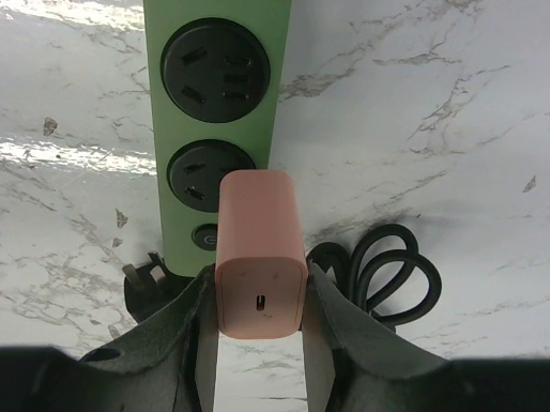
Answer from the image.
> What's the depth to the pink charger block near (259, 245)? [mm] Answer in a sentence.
Along the camera's viewing axis, the pink charger block near (259, 245) is 126 mm out.
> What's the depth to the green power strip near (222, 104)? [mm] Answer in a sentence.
Along the camera's viewing axis, the green power strip near (222, 104) is 149 mm out.
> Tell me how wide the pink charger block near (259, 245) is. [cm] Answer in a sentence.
To fit around the pink charger block near (259, 245), the fingers should spread 2.6 cm.
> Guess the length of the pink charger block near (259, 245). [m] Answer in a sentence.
In real life, the pink charger block near (259, 245) is about 0.059 m long.
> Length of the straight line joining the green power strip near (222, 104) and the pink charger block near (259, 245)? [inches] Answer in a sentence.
distance from the green power strip near (222, 104) to the pink charger block near (259, 245) is roughly 2.2 in
